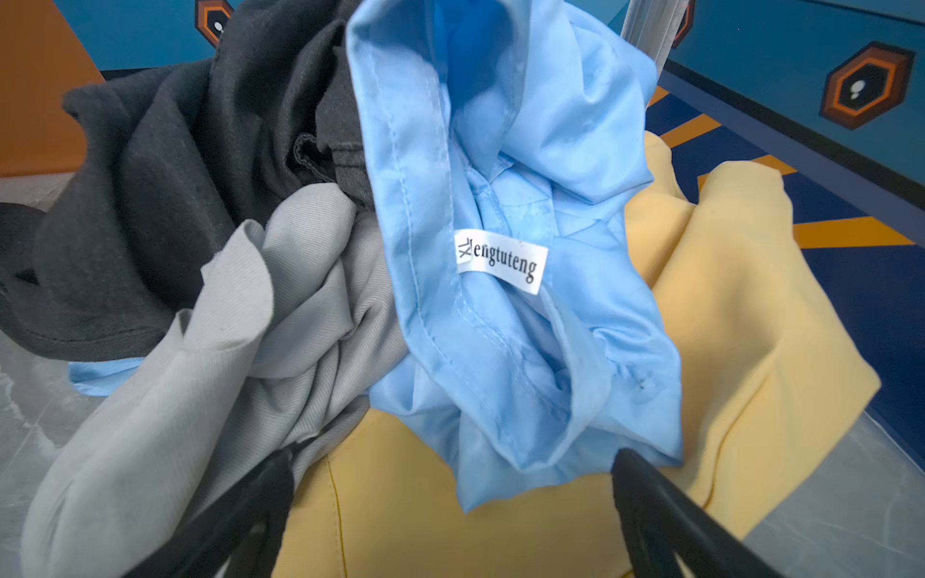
Considering the white tag and the light blue shirt @ column 502, row 93, the object farther from the gripper's fingertips is the light blue shirt.
Comparing the dark charcoal garment @ column 210, row 137 with the cloth @ column 155, row 446, the object farther away from the gripper's fingertips is the dark charcoal garment.
